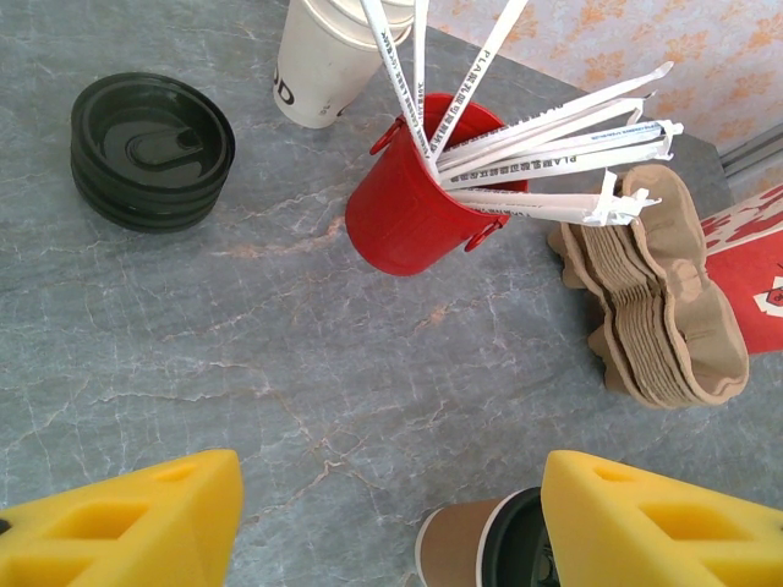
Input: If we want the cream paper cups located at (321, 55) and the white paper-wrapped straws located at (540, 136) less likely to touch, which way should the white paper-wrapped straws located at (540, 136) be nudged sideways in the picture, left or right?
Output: right
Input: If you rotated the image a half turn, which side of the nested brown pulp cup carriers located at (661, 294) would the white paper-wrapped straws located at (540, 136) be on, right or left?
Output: right
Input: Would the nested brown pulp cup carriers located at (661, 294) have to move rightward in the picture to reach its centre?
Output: no
